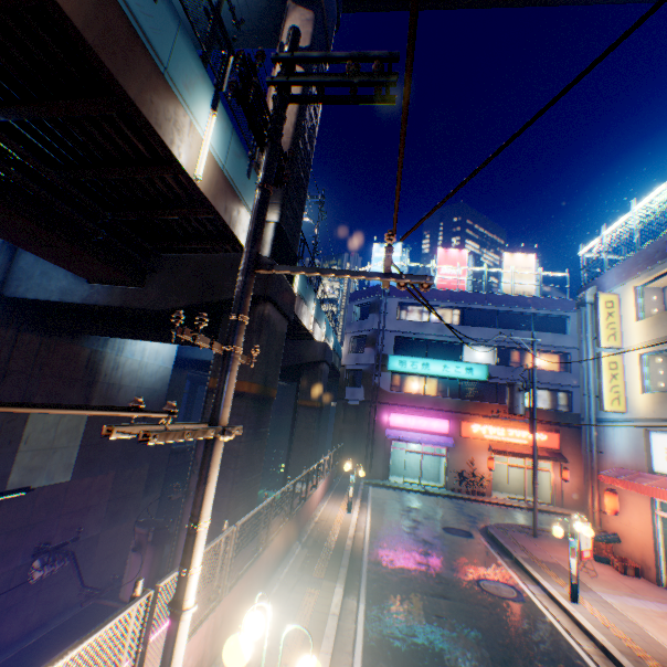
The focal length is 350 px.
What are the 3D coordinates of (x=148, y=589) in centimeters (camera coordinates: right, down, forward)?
(-211, 291, 409)

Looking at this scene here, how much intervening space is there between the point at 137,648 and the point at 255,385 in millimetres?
7914

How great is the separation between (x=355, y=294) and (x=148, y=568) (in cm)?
2693

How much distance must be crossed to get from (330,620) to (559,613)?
6.95m

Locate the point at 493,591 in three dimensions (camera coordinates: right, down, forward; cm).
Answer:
(492, 794, 1103)

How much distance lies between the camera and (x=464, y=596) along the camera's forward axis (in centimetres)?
1042

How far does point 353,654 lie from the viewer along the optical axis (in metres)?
7.32

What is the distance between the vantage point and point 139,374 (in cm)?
2030

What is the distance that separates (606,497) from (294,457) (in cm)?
1682

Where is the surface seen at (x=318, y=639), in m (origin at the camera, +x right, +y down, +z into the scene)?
(-0.30, 6.21, 7.28)

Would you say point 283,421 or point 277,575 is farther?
point 283,421

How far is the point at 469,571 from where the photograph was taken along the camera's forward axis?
40.5 feet

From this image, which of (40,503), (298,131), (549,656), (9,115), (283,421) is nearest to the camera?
(9,115)

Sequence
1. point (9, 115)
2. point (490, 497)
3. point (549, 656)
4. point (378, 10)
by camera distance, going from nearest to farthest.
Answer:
point (9, 115), point (549, 656), point (378, 10), point (490, 497)

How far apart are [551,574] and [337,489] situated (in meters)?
11.8

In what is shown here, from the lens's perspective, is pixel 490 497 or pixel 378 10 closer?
pixel 378 10

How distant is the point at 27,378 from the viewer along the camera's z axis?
13846 millimetres

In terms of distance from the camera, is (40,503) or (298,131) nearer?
(298,131)

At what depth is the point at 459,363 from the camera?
28422 millimetres

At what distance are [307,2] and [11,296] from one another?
16782 millimetres

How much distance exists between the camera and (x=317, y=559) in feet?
36.6

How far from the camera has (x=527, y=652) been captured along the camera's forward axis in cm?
815

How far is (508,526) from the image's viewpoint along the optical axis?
18234 millimetres
